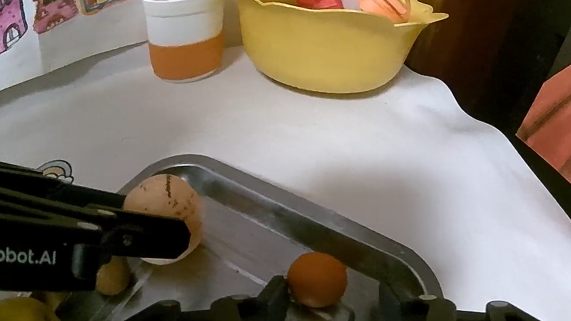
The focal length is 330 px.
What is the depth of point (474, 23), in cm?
38.4
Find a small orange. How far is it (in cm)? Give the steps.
Location: (316, 275)
Edges: (288, 272), (346, 287)
Size in the image = √((346 - 288)² + (287 - 272)²) = 60 px
True size ≈ 2.9 cm
Distance = focal length · true size / size in the image = 330 · 2.9 / 60 = 15.9 cm
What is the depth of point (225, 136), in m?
0.25
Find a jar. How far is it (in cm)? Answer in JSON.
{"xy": [184, 14], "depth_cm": 23.4}
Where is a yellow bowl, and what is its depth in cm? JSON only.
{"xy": [308, 50], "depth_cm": 25.1}
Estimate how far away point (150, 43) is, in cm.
26.1
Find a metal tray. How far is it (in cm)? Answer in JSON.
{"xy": [260, 226], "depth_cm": 19.9}
